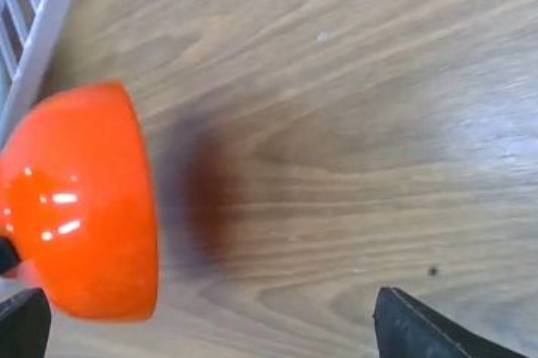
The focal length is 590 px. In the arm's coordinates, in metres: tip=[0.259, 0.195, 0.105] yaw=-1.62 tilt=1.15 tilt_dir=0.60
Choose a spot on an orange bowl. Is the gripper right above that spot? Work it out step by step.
Orange bowl: at (68, 184)
Spot straight below the gripper: (425, 270)
Gap right in the picture ≈ -0.091 m
Gap up in the picture ≈ 0.031 m
Picture right, in the arm's axes = (cos(yaw), sin(yaw)) = (cos(-1.62), sin(-1.62)) = (-0.049, -0.999)
Picture up, in the arm's axes = (-sin(yaw), cos(yaw)) = (0.999, -0.049)
Move = gap right × picture right + gap up × picture up = -0.091 × (-0.049, -0.999) + 0.031 × (0.999, -0.049) = (0.035, 0.089) m
Goal = tip + move = (0.259, 0.195) + (0.035, 0.089) = (0.294, 0.284) m
Length of the move = √(0.035² + 0.089²) = 0.096 m
Lined up (within 0.02 m)? 0.096 ≥ 0.02, so no
